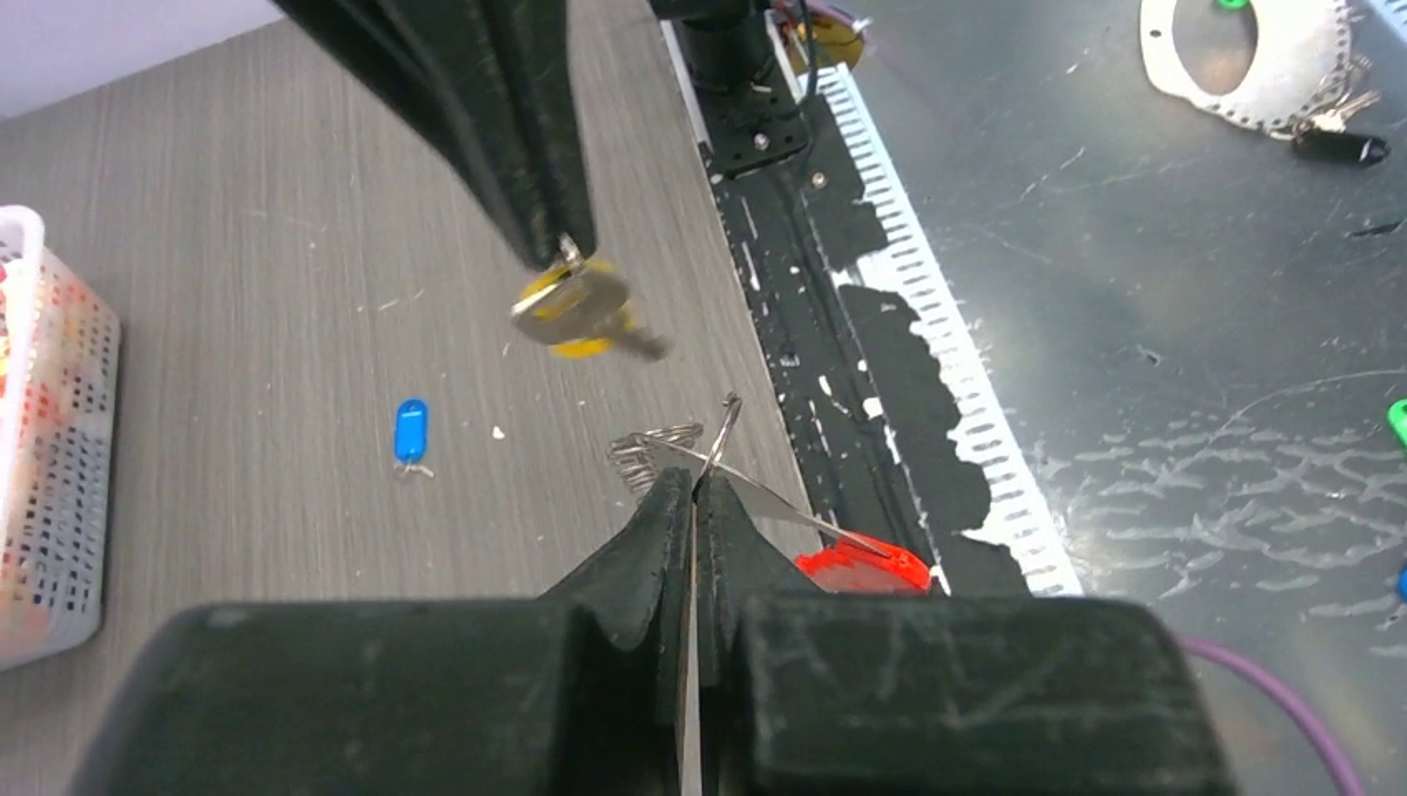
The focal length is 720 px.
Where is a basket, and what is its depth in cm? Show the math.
Location: (50, 431)
Opposite edges: (60, 261), (60, 650)
Size in pixels = 650 − 261 = 389 px
Actual size ≈ 28.5 cm
Distance = focal length × actual size ÷ size in pixels = 720 × 28.5 ÷ 389 = 52.8 cm
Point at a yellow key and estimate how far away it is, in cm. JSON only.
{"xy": [573, 309], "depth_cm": 15.3}
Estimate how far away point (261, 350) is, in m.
0.57
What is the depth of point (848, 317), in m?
0.47
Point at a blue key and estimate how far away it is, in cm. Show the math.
Location: (410, 431)
Opposite edges: (410, 398), (410, 465)
Size in pixels = 465 − 398 = 67 px
Actual size ≈ 5.0 cm
Distance = focal length × actual size ÷ size in pixels = 720 × 5.0 ÷ 67 = 53.7 cm
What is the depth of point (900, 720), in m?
0.03
